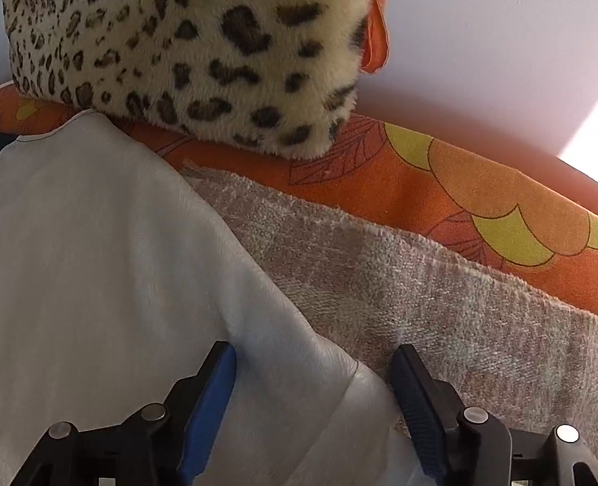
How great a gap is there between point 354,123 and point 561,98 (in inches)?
6.70

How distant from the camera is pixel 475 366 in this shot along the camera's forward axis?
108 mm

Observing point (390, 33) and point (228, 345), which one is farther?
point (390, 33)

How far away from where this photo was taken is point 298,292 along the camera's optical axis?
12.7 centimetres

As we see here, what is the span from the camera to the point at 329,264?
131mm

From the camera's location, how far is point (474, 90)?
0.215m

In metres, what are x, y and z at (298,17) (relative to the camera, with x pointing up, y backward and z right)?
(0.088, -0.109, -0.001)

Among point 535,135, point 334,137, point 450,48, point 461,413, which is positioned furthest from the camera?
point 535,135

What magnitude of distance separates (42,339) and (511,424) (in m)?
0.217

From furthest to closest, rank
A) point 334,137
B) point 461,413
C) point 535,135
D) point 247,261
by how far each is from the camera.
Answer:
point 535,135
point 334,137
point 247,261
point 461,413

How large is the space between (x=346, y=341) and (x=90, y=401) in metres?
0.115

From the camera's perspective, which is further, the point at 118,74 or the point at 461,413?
the point at 118,74

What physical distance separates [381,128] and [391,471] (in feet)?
0.523

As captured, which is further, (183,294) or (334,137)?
(334,137)

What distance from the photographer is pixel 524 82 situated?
0.184m

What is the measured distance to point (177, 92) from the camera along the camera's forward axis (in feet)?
0.497

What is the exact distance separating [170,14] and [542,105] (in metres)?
0.255

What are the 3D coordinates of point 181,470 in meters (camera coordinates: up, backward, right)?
(-0.051, -0.060, -0.027)

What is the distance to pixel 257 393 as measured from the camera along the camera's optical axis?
0.112 meters

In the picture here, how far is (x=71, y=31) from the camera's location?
0.159 meters

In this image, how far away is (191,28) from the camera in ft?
0.414

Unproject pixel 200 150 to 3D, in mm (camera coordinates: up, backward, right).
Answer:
(50, -170, -53)

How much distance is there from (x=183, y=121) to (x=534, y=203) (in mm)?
192
